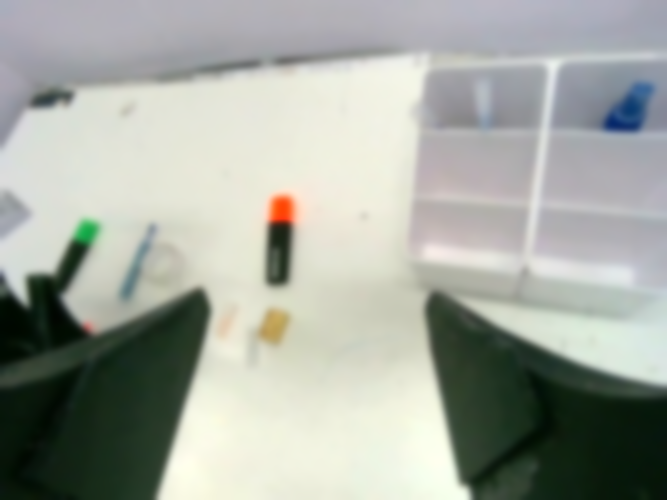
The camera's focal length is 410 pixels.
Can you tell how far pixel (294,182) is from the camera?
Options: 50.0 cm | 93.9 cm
50.0 cm
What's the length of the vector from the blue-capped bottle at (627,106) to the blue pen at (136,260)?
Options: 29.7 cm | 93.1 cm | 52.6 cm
52.6 cm
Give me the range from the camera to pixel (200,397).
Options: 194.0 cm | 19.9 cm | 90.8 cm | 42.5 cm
42.5 cm
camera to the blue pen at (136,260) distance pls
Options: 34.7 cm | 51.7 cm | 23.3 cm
51.7 cm
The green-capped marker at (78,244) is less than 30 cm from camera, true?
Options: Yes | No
No
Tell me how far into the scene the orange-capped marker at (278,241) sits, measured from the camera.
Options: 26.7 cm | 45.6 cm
45.6 cm
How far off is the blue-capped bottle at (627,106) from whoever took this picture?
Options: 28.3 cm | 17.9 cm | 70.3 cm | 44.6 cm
28.3 cm
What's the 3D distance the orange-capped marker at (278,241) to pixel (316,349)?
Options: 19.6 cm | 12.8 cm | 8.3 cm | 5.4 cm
12.8 cm
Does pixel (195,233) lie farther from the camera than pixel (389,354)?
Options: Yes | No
Yes
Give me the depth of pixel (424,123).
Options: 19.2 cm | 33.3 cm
33.3 cm
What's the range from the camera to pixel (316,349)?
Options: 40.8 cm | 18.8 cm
40.8 cm
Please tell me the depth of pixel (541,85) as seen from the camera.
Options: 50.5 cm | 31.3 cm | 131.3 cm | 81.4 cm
31.3 cm
